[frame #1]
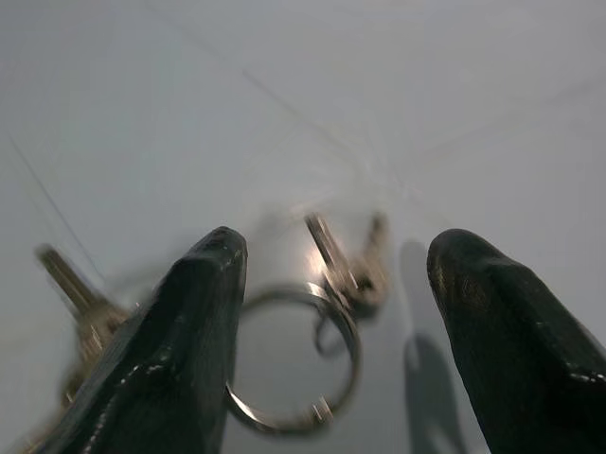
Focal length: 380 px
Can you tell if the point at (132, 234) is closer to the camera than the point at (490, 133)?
Yes
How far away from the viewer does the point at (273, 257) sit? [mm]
128 millimetres
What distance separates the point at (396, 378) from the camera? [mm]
104 millimetres
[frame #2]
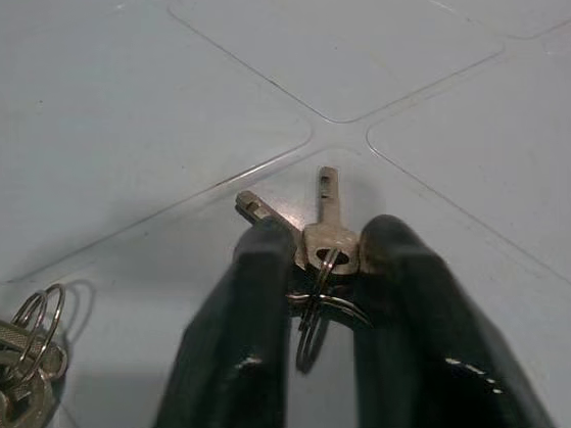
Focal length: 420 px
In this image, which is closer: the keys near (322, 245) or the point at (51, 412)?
The point at (51, 412)
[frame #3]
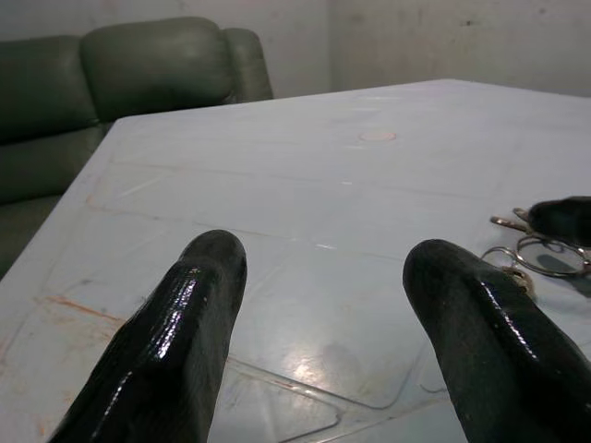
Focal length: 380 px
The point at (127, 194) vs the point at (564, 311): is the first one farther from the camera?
Yes
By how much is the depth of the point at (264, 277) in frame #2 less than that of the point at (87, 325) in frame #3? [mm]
141 millimetres
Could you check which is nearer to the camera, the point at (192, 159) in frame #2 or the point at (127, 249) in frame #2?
The point at (127, 249) in frame #2
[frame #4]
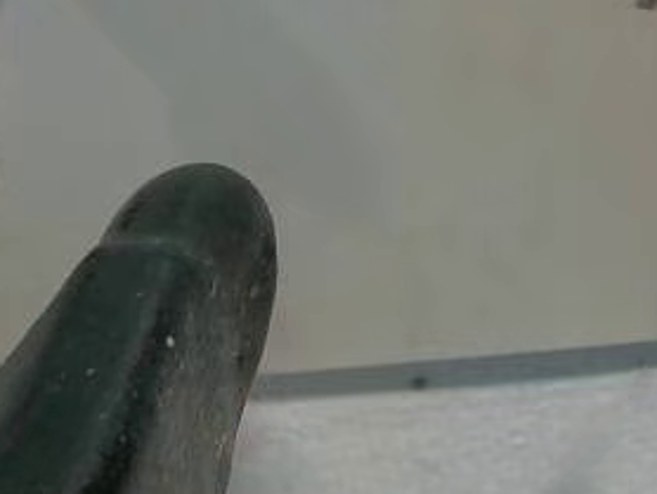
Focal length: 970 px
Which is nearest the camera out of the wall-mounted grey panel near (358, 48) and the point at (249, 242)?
The point at (249, 242)
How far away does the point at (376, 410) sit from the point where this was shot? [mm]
265 millimetres
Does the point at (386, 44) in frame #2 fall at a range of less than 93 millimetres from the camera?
No
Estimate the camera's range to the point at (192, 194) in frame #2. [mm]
120 millimetres
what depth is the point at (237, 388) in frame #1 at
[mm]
100 millimetres
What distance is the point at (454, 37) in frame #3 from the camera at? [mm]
1024 millimetres
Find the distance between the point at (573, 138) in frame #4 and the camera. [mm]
232 millimetres
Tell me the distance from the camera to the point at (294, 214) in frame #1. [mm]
142 millimetres
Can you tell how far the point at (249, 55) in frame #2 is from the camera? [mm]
165 millimetres
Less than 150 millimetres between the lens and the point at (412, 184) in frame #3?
No
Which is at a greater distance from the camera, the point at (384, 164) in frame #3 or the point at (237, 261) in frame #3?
The point at (384, 164) in frame #3
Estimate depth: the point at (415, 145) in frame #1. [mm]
175 millimetres
